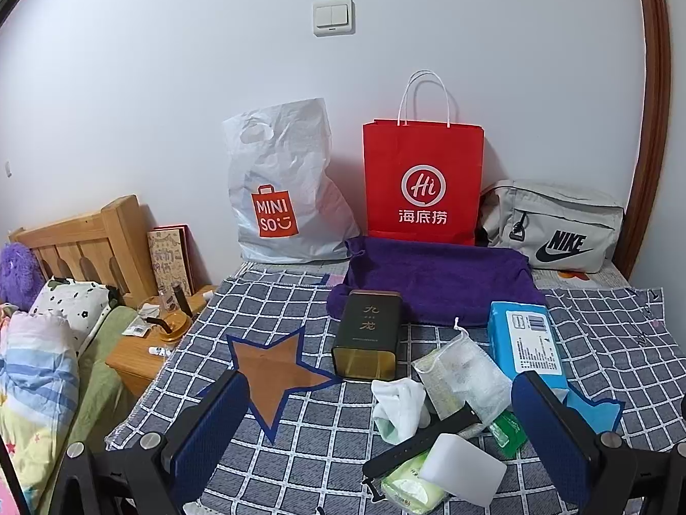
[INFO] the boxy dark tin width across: 7.8 cm.
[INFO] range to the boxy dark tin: 37.9 cm.
